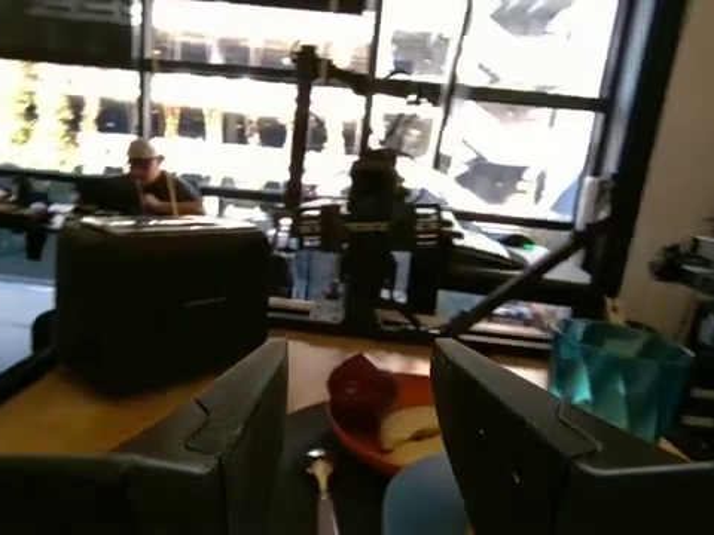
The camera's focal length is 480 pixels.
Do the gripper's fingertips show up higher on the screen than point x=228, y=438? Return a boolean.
True.
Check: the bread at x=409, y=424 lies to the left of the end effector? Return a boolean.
false
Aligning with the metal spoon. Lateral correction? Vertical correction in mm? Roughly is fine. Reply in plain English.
Needs 5 mm left and 248 mm down to point at the metal spoon.
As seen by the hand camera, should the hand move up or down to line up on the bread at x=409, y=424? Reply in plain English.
Move the hand down.
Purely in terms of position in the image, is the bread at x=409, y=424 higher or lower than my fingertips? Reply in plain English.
In the image, the bread at x=409, y=424 appears lower than the fingertips.
